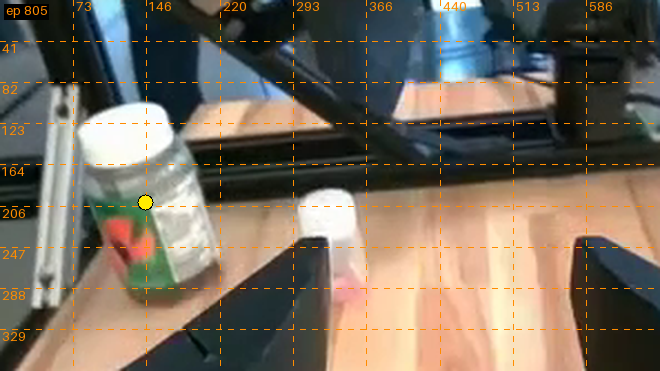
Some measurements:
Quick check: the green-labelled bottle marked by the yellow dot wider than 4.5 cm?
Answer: Yep
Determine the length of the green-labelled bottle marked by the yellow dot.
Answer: 11.2 cm
